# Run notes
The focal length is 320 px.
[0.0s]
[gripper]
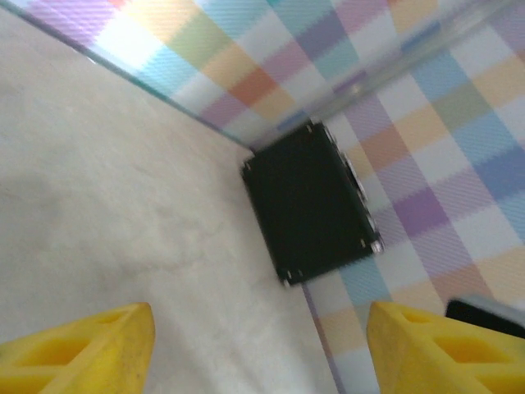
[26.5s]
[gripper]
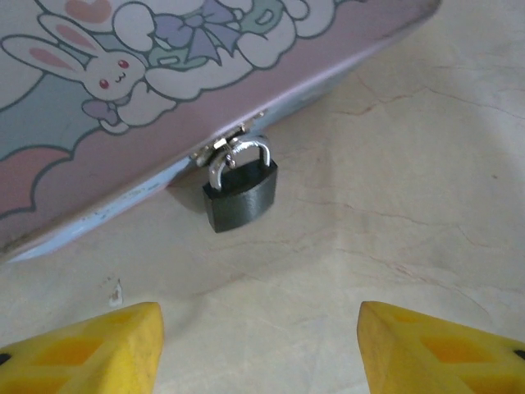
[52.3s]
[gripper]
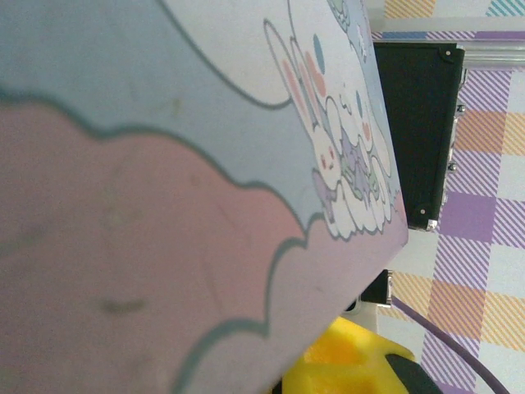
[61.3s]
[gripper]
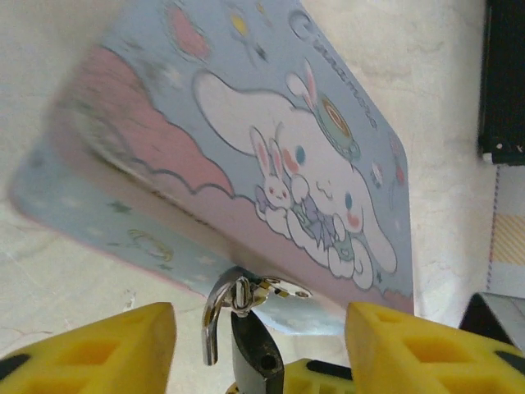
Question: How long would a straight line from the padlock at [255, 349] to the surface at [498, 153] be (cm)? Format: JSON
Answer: {"value_cm": 50.8}

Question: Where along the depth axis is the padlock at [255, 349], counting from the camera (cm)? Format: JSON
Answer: {"value_cm": 11.3}

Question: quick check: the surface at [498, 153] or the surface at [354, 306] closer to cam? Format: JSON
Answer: {"value": "surface at [354, 306]"}

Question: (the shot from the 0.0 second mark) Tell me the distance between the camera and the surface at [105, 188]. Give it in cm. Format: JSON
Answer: {"value_cm": 40.5}

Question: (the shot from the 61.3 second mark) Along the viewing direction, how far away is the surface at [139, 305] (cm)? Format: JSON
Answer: {"value_cm": 18.3}

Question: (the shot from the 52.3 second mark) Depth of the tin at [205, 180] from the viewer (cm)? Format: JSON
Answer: {"value_cm": 5.6}

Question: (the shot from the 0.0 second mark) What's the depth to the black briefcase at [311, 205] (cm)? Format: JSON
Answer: {"value_cm": 63.9}

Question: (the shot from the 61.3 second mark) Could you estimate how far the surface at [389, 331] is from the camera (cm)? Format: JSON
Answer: {"value_cm": 7.1}

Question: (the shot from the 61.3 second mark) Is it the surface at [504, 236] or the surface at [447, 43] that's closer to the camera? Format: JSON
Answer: {"value": "surface at [447, 43]"}

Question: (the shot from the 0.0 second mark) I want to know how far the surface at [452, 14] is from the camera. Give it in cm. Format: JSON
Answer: {"value_cm": 70.1}

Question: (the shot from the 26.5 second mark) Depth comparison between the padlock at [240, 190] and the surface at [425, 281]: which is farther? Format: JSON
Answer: {"value": "surface at [425, 281]"}

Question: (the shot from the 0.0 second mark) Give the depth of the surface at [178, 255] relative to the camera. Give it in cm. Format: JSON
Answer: {"value_cm": 45.6}

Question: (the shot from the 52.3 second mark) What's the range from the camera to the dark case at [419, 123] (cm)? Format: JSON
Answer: {"value_cm": 49.7}

